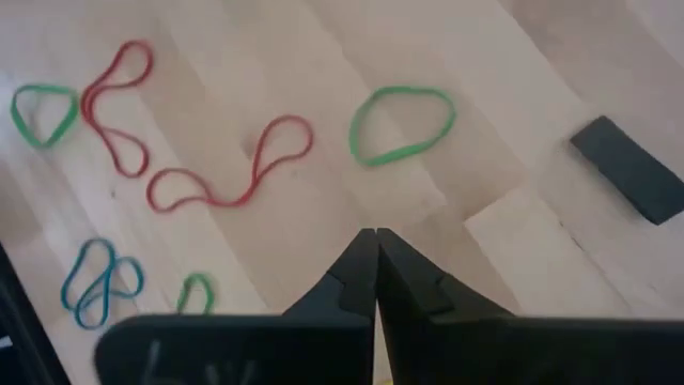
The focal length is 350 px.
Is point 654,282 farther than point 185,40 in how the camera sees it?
No

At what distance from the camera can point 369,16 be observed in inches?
8.85

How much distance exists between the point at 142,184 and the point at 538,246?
0.900ft

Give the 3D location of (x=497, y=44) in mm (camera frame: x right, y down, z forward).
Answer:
(94, -88, 207)

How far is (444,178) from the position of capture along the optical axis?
213 mm

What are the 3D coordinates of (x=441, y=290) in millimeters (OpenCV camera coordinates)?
(20, 19, 67)

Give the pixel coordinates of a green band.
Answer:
[403, 124]

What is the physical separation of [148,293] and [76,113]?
6.14 inches

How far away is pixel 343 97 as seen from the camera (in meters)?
0.228

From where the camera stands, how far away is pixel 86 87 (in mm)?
276

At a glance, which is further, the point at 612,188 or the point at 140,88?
the point at 140,88

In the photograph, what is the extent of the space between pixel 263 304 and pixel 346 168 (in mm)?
109

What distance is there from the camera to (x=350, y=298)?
0.063 meters

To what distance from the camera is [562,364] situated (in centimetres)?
3.5

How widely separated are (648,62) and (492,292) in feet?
0.503

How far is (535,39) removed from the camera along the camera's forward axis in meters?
0.202

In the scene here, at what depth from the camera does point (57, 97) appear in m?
0.282

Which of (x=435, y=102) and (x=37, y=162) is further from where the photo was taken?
(x=37, y=162)
